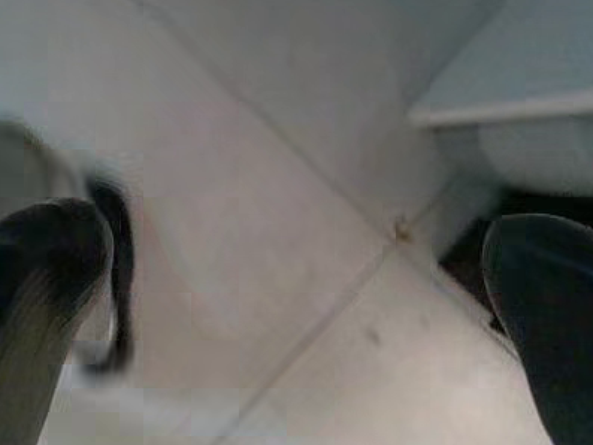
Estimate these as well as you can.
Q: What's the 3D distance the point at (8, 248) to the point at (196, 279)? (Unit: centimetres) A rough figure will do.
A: 57 centimetres
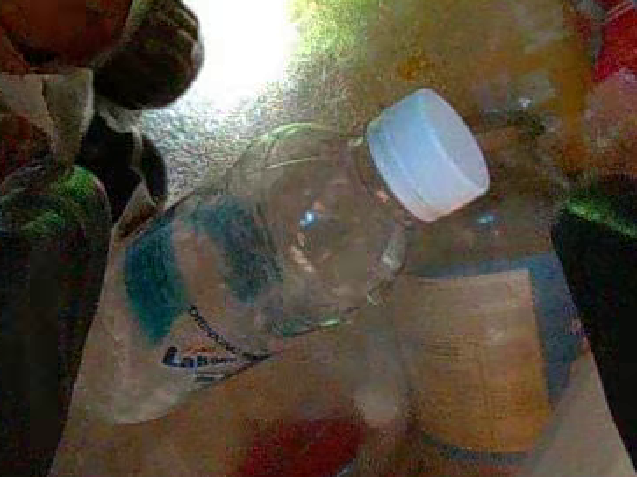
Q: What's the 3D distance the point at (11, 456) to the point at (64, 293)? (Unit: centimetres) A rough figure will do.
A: 2 centimetres
